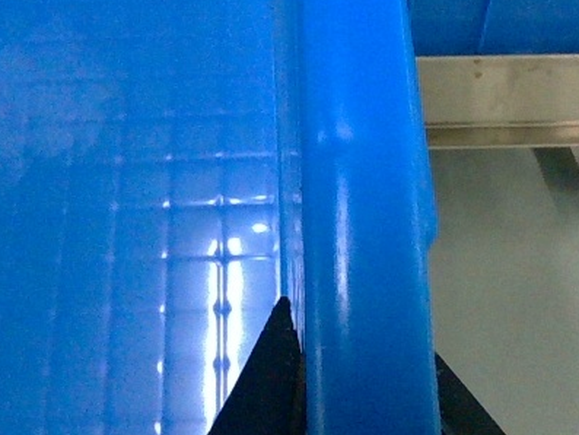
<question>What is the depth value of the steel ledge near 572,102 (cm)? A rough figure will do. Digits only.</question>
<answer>52</answer>
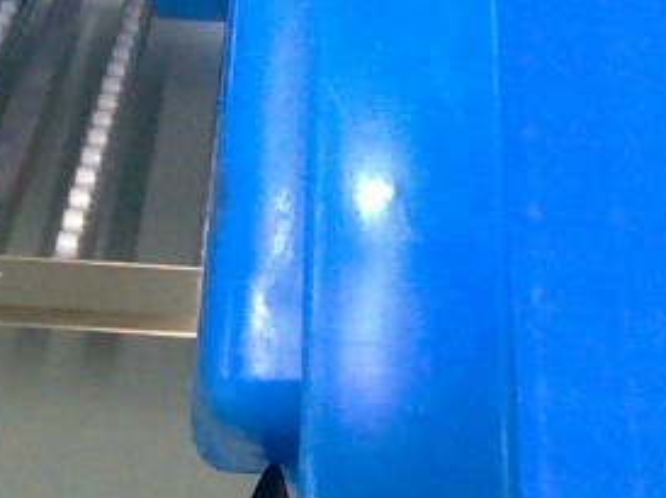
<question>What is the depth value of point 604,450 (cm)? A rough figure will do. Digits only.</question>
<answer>23</answer>
